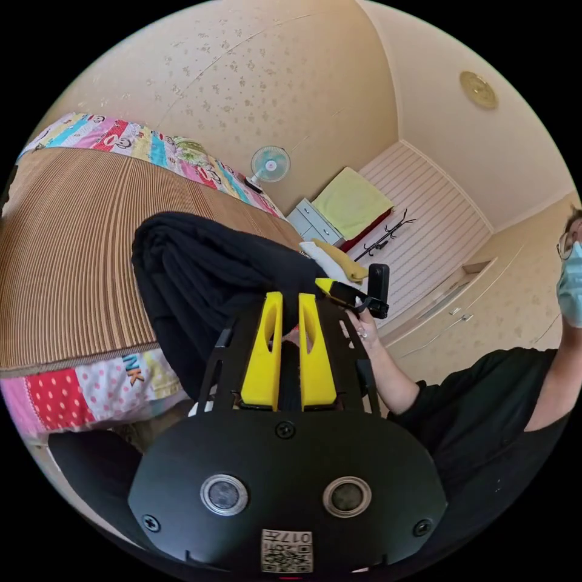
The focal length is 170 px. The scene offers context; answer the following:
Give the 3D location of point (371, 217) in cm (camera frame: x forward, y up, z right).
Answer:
(221.0, 117.3, 113.6)

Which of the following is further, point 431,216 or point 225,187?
point 431,216

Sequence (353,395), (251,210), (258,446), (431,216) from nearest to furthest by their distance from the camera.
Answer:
1. (258,446)
2. (353,395)
3. (251,210)
4. (431,216)

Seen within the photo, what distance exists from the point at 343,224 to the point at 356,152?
1.28 metres

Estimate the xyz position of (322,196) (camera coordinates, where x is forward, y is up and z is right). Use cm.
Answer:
(249.2, 164.9, 47.0)

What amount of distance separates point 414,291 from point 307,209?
82.54 inches

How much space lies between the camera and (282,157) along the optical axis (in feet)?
4.48

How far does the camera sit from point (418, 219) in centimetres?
207.3

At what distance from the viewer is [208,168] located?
3.251 feet

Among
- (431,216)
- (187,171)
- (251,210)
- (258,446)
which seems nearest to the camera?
(258,446)

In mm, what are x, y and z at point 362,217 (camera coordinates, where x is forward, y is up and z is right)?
(2265, 1184, 1012)

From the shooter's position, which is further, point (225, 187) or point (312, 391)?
point (225, 187)

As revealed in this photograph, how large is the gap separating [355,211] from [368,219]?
0.773 feet

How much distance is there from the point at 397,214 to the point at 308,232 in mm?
1457

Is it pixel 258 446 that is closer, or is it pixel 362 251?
pixel 258 446

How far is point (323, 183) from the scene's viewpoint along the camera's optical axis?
7.908 feet

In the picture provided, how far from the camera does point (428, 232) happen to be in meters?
2.02

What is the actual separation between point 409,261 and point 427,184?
4.578 feet

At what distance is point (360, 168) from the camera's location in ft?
7.93

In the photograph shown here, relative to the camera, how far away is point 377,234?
237.8cm

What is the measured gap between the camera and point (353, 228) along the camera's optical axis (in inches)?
92.23

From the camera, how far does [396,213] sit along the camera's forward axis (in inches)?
87.17

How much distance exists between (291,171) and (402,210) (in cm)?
179.1
